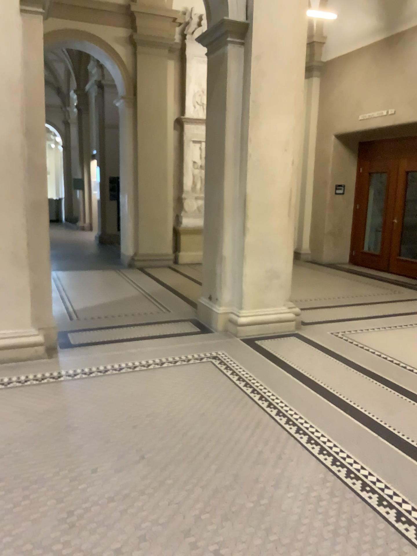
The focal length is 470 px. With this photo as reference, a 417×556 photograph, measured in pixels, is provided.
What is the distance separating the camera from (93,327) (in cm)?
490

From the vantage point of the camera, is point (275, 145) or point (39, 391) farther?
point (275, 145)

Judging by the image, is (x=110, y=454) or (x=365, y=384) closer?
(x=110, y=454)

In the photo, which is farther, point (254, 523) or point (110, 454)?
point (110, 454)

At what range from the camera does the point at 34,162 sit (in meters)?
3.99

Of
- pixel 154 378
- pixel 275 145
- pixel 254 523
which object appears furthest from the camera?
pixel 275 145

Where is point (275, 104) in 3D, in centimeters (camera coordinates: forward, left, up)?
(485, -71, 174)

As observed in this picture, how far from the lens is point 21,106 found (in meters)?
3.89

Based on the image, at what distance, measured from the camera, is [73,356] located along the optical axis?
4.22m

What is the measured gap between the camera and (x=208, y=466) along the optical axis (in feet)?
8.51

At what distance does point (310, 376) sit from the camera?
12.8 feet

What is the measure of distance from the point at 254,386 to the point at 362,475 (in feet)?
4.08

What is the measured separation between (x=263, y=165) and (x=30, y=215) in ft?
7.75

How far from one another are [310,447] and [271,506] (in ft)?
2.00

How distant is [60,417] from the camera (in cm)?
313

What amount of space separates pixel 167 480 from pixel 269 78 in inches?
155

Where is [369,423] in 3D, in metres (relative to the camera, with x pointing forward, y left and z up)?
(3.11, -1.07, -1.01)

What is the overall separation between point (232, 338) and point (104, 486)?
2556mm

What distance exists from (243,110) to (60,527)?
391cm

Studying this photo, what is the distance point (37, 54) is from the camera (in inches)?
156

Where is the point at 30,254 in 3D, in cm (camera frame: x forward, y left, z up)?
(411, 156, 16)

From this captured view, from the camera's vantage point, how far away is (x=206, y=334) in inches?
194

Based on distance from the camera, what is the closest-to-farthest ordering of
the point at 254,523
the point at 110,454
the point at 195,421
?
the point at 254,523
the point at 110,454
the point at 195,421
